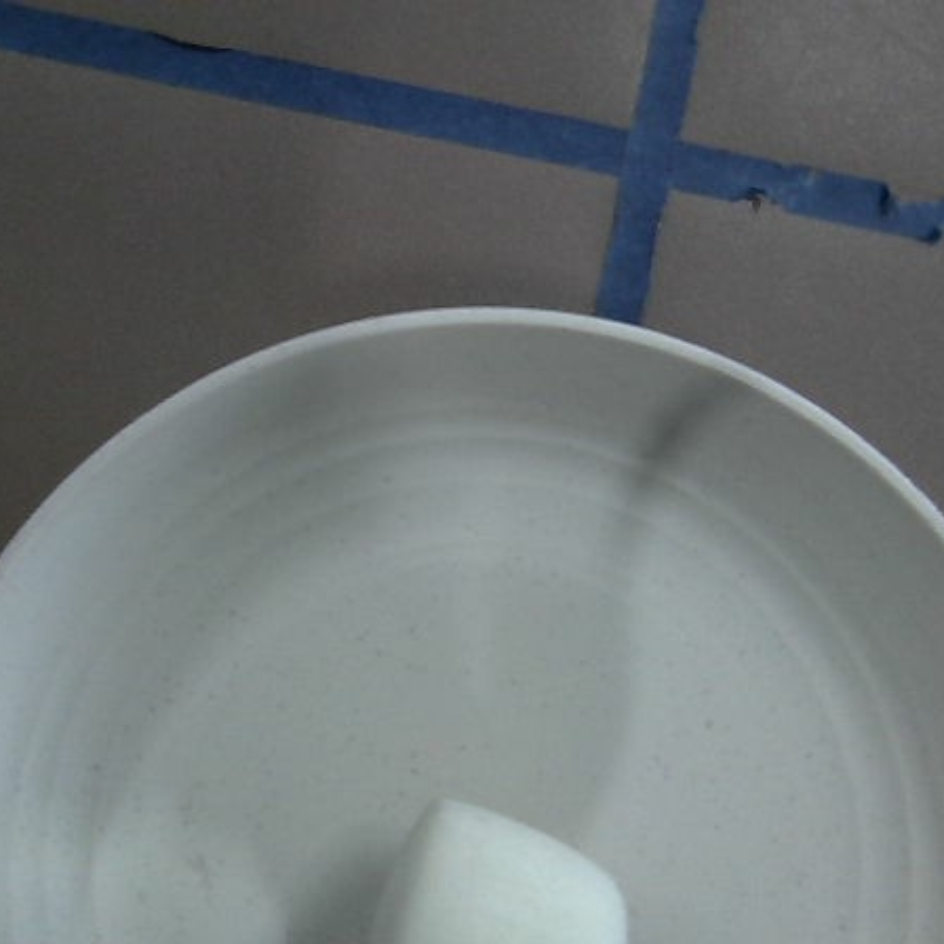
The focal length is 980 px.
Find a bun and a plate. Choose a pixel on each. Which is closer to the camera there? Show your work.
Bun: pixel (502, 919), depth ≈ 14.2 cm
Plate: pixel (245, 696), depth ≈ 18.8 cm
Depths: 14.2 < 18.8
Answer: bun
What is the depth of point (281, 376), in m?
0.169
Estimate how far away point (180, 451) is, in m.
0.172
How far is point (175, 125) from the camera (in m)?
0.198
